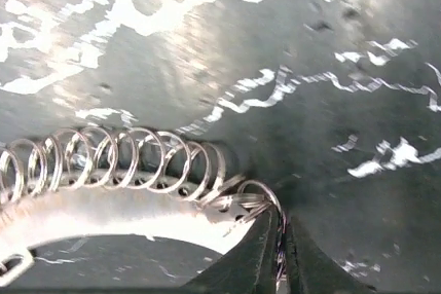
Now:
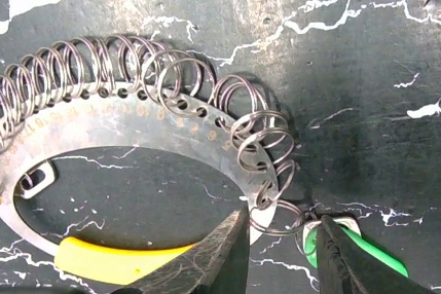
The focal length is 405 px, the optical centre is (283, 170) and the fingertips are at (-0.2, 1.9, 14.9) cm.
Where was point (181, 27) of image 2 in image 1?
[118, 117]
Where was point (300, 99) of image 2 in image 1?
[247, 172]
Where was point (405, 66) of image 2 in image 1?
[341, 130]
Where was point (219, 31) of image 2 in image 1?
[157, 117]
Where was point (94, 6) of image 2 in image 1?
[22, 106]
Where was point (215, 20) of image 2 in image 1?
[152, 107]
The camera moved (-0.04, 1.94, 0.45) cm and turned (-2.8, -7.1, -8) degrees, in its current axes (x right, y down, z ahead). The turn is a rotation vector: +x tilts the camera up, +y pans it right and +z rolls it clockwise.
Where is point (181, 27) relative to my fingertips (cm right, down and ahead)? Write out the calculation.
Same point in image 1: (118, 117)
Lens distortion: small
Without the rotation = (118, 117) rotated by (2.8, 7.1, 8) degrees = (183, 81)
Parallax in y = 81 - 27 = 54 px
Pixels from centre = 81 - 170 = -89 px
Depth = (focal length · move down - pixels from centre · move ahead) / parallax = (405 · 1.94 - (-89) · 0.45) / 54 = (785.7 - (-40.05)) / 54 = 825.75 / 54 = 15.3 cm
Right of the camera = (x - centre x) · depth / focal length = (181 - 283) · 15.3 / 405 = -3.9 cm
Down from the camera = (y - centre y) · depth / focal length = (27 - 170) · 15.3 / 405 = -5.4 cm
From the fingertips = (right, down, depth) - fingertips = (-3.9, -5.4, 15.3) - (-0.2, 1.9, 14.9) = (-3.7, -7.3, 0.4) cm
Between the fingers? no
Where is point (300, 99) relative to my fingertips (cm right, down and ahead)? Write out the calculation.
Same point in image 1: (247, 172)
Lens distortion: small
Without the rotation = (247, 172) rotated by (2.8, 7.1, 8) degrees = (299, 151)
Parallax in y = 151 - 99 = 52 px
Pixels from centre = 151 - 170 = -19 px
Depth = (focal length · move down - pixels from centre · move ahead) / parallax = (405 · 1.94 - (-19) · 0.45) / 52 = (785.7 - (-8.55)) / 52 = 794.25 / 52 = 15.3 cm
Right of the camera = (x - centre x) · depth / focal length = (300 - 283) · 15.3 / 405 = 0.6 cm
Down from the camera = (y - centre y) · depth / focal length = (99 - 170) · 15.3 / 405 = -2.7 cm
From the fingertips = (right, down, depth) - fingertips = (0.6, -2.7, 15.3) - (-0.2, 1.9, 14.9) = (0.8, -4.6, 0.4) cm
Between the fingers? no
